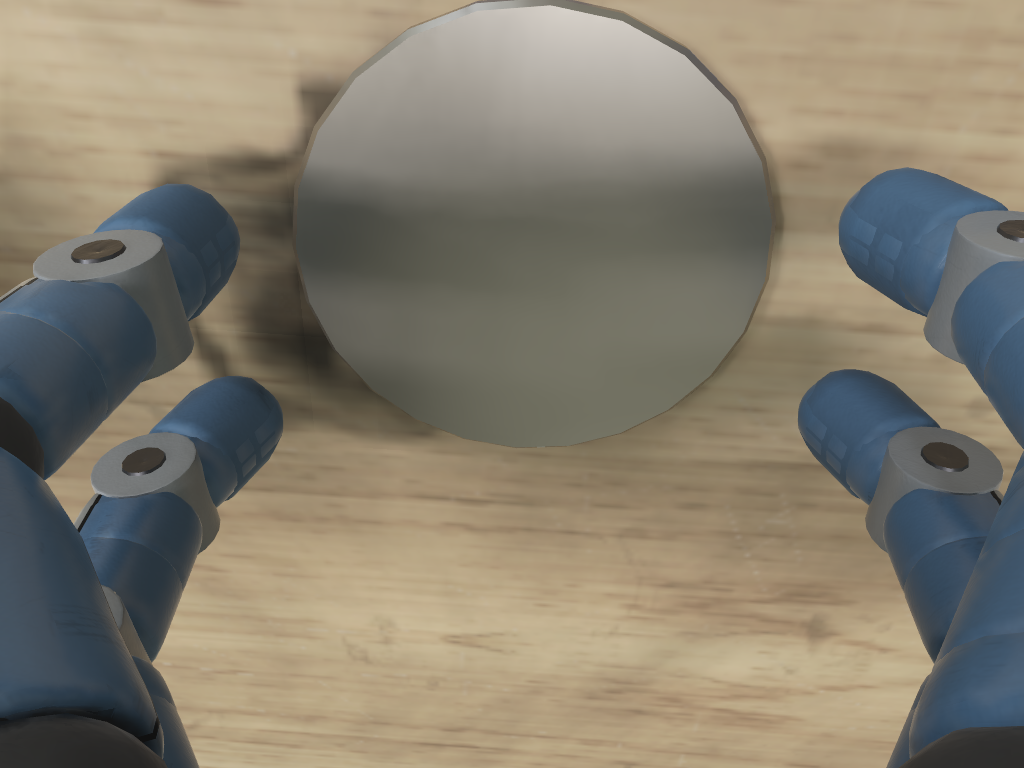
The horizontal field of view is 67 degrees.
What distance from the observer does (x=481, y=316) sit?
159 millimetres

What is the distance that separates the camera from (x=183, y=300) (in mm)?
111

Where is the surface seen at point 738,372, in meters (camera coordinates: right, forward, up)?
(0.049, 0.169, 0.003)

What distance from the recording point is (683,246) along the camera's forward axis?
0.487ft

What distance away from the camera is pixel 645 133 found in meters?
0.14

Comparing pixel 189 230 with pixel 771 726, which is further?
pixel 771 726

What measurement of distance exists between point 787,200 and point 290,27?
0.10 meters

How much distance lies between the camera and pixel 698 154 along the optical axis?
13.9 cm

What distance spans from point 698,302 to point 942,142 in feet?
0.17

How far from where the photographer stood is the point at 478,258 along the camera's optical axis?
0.15 meters

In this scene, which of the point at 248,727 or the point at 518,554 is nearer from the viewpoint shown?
the point at 518,554

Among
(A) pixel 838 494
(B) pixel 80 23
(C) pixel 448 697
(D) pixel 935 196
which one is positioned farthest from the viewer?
(C) pixel 448 697

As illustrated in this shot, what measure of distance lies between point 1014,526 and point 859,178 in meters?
0.10

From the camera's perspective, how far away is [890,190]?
11.3 cm

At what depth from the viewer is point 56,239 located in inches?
6.22

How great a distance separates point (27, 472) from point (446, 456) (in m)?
0.12

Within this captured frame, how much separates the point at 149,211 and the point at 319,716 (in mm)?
189

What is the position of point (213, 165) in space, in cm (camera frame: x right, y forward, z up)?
(-5.7, 14.7, 4.1)

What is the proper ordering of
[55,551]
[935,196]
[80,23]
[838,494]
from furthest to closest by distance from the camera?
[838,494], [80,23], [935,196], [55,551]

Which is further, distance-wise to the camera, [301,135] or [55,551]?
[301,135]

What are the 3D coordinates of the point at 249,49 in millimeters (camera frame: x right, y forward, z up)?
(-46, 136, 59)

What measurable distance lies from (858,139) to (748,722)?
0.592 feet

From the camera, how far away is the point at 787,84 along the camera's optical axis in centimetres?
13.6
